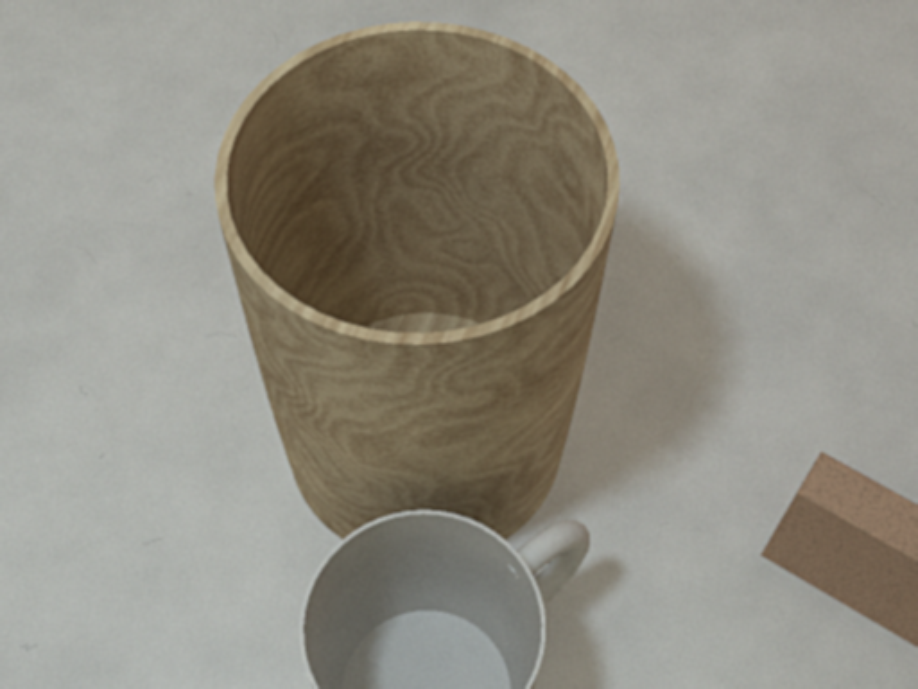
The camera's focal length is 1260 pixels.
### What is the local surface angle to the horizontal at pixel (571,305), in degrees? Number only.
90

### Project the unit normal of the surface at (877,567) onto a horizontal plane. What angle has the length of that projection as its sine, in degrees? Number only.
90

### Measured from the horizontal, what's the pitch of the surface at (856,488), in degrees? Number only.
0

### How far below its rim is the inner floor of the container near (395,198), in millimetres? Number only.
169

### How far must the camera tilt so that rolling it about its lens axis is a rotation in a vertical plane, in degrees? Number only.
60

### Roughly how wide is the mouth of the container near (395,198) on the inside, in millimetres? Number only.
114

